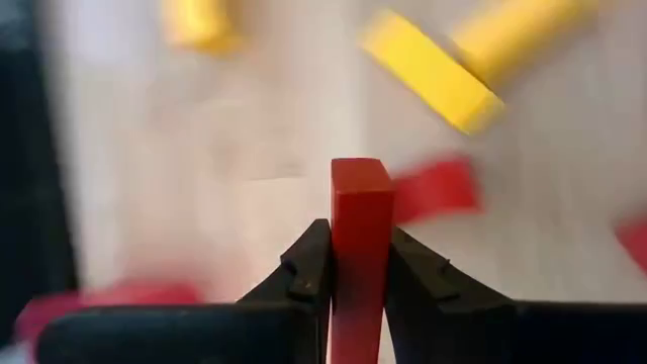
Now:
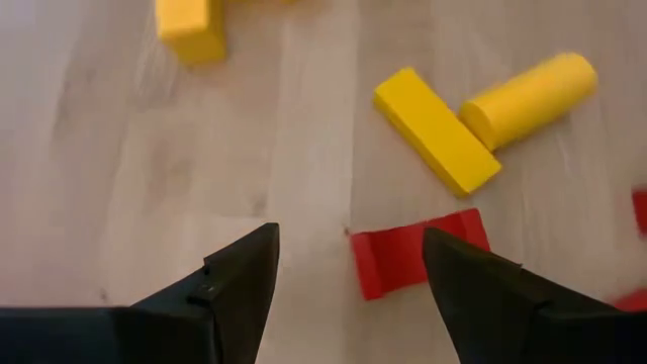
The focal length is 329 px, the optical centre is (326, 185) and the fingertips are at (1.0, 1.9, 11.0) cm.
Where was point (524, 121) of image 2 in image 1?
[514, 47]
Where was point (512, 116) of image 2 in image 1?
[498, 45]
